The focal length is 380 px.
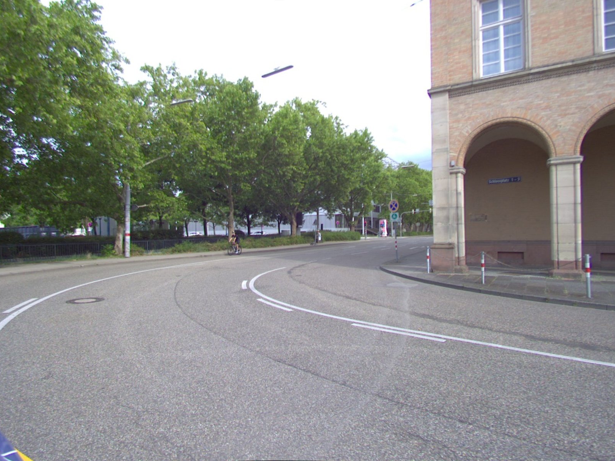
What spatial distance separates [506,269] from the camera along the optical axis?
13.4m

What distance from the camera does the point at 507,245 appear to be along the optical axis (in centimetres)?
1495

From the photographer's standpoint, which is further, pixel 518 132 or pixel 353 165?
pixel 353 165

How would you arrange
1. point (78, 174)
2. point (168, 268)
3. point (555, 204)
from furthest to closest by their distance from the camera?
point (78, 174)
point (168, 268)
point (555, 204)

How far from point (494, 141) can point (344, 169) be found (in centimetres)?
3315

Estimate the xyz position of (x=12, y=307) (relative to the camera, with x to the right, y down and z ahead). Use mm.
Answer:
(-6088, 1546, 7529)

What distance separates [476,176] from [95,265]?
17.4 meters

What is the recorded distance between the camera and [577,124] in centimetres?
1127

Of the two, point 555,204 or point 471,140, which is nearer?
point 555,204

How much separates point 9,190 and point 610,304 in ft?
91.2

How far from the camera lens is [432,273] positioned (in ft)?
42.4

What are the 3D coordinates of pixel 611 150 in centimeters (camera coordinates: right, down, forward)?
(1009, -261, 1349)

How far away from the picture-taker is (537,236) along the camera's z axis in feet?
47.7

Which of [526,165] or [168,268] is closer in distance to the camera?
[526,165]

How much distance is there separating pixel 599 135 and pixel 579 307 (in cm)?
855

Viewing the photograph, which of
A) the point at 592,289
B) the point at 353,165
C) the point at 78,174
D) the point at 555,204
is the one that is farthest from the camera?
the point at 353,165

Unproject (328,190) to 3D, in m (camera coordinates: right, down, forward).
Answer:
(2.37, -4.65, 46.07)

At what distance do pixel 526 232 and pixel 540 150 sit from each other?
2.94 metres

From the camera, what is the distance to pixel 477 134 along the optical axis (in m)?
12.7

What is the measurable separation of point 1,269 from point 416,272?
1686 cm

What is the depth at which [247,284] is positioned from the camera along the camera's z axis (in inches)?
439

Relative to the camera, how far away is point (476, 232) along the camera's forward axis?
15.5 m

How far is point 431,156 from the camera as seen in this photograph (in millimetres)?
13023
